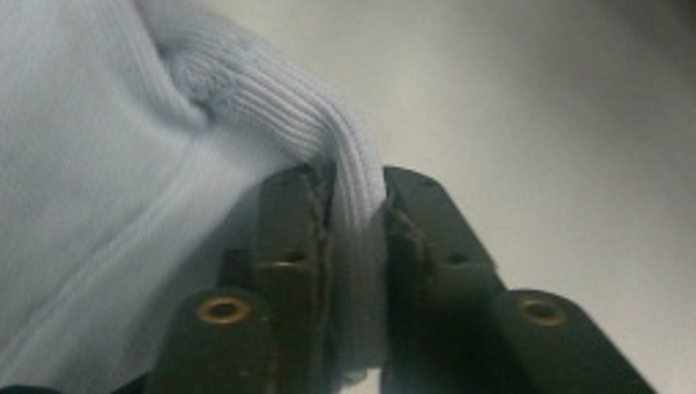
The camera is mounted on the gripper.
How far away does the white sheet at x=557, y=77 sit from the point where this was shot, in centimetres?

Roughly 18 cm.

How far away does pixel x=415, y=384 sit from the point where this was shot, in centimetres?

Roughly 8 cm.

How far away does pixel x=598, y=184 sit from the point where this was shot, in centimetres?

Roughly 18 cm.

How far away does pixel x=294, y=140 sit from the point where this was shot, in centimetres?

Roughly 12 cm.

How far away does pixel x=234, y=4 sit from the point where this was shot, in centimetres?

Roughly 15 cm.

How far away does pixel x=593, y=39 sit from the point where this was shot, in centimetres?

Roughly 19 cm.

